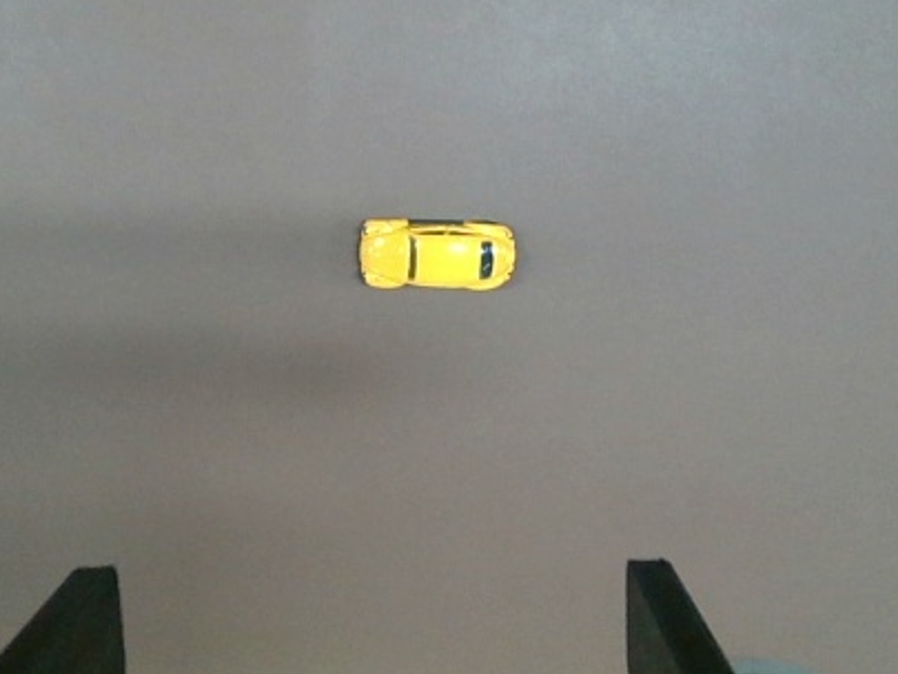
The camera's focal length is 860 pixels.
(1) Relative move from jaws to the car at (x=437, y=256)?
Solution: The car at (x=437, y=256) is 0.018 meters to the right, 0.017 meters up and 0.411 meters forward.
